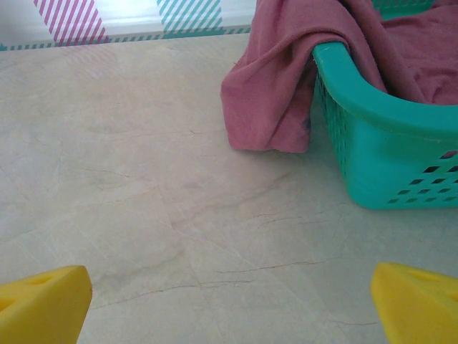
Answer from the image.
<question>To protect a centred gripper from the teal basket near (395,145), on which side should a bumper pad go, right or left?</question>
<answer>right</answer>
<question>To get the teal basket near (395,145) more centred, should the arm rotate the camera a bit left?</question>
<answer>no</answer>
